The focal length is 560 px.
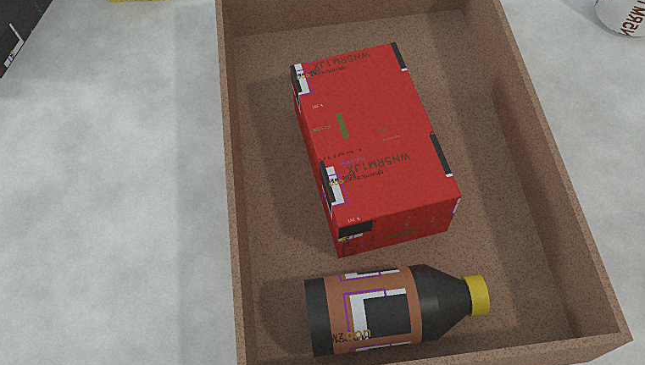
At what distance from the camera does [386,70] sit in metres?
0.49

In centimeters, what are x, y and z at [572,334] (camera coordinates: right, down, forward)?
(19.6, 11.9, 44.8)

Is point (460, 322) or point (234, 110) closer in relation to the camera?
point (460, 322)

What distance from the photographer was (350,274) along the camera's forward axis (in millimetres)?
428

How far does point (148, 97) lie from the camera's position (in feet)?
1.88

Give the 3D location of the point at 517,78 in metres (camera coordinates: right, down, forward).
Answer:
(0.167, -0.090, 0.489)

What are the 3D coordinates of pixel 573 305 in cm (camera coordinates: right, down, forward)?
(19.3, 9.5, 44.0)

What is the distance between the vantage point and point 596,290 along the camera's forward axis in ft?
1.32

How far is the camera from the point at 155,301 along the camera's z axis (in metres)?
0.47

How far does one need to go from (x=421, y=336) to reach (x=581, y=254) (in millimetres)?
131

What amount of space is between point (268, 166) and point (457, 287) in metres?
0.21

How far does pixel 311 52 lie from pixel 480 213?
24.1cm

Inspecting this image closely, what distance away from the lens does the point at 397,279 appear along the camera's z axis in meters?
0.41

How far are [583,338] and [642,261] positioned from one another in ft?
0.47

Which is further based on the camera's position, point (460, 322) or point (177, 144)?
point (177, 144)

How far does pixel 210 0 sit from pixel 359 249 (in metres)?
0.34

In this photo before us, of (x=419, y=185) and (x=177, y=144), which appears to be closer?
(x=419, y=185)

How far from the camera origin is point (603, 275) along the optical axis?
0.40 meters

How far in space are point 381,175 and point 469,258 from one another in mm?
111

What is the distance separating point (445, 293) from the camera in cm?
41.1

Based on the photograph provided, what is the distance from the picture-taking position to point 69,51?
604mm
